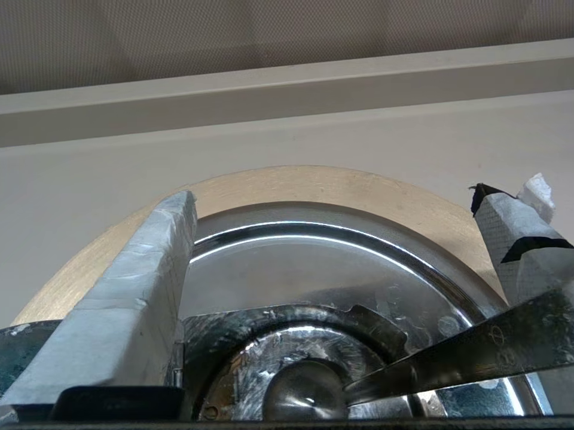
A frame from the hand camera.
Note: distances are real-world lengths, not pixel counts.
[request] Give an estimate of the distance between the spot at pixel (330, 201) and the spot at pixel (264, 114). A rough figure will do. Use a full sentence.
[reply] The spot at pixel (330, 201) and the spot at pixel (264, 114) are 3 in apart.
[request] Please tell me the depth of the spot at pixel (55, 224) as seen from the camera. A rough figure will do. Use a full sentence.
[reply] Relative to the camera, the spot at pixel (55, 224) sits at a depth of 9 in.
[request] What distance is the spot at pixel (11, 116) from the camera at? A rough figure will do. Use a full sentence.
[reply] In camera coordinates, the spot at pixel (11, 116) has a depth of 9 in.
[request] What's the as-the-crow-flies distance from the spot at pixel (433, 172) to the spot at pixel (55, 224)? A rough figure will do. Use a full sentence.
[reply] The distance of the spot at pixel (433, 172) from the spot at pixel (55, 224) is about 9 in.
[request] Along the viewing direction, how far away is the spot at pixel (433, 172)? A rough figure will do. Use a full sentence.
[reply] In camera coordinates, the spot at pixel (433, 172) has a depth of 8 in.
